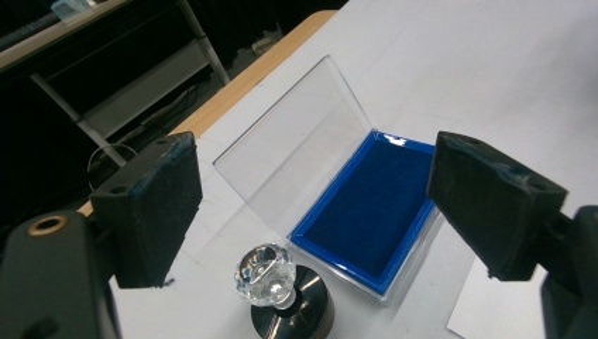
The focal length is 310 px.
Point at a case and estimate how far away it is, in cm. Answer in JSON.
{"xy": [368, 212], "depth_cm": 23.5}
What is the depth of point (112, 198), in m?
0.066
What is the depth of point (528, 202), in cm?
6.7
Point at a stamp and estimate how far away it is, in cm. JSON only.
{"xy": [277, 284], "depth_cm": 16.0}
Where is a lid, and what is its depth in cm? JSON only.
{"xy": [296, 151], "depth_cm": 26.0}
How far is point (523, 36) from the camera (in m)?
0.347
